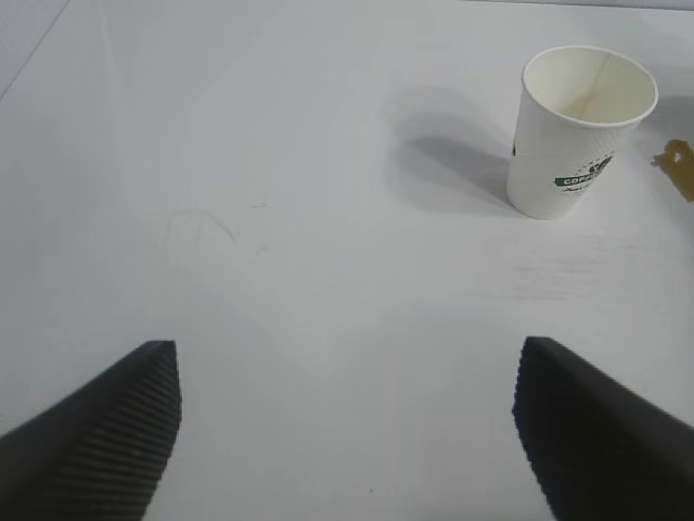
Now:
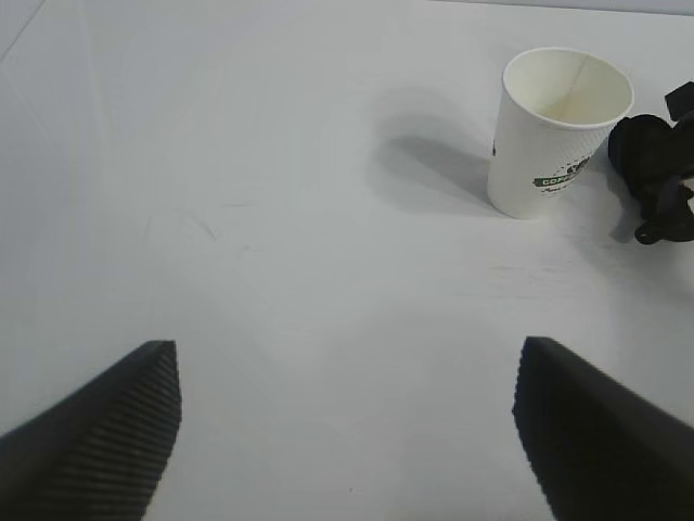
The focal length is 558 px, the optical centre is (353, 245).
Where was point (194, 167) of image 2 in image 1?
[214, 169]
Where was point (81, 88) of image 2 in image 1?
[103, 91]
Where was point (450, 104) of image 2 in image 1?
[469, 104]
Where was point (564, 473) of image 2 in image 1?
on the gripper
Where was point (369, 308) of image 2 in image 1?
[388, 309]
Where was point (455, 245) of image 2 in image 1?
[475, 246]
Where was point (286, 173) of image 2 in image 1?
[305, 174]
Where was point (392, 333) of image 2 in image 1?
[411, 334]
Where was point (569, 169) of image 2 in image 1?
[591, 169]
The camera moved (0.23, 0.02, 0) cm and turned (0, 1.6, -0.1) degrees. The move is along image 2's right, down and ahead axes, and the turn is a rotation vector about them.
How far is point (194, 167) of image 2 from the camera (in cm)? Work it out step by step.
Match in image 1: (214, 169)
Lens distortion: small
With the camera's turn undone = (214, 169) rotated by (0, -1.6, 0.1) degrees = (197, 168)
Disparity in x = 197 - 194 = 3 px, too small to triangulate
Depth by eye: about 47.6 cm
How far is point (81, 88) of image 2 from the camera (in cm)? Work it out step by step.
Match in image 1: (103, 91)
Lens distortion: small
With the camera's turn undone = (103, 91) rotated by (0, -1.6, 0.1) degrees = (84, 89)
Disparity in x = 84 - 81 = 3 px, too small to triangulate
Depth by eye: about 52.7 cm
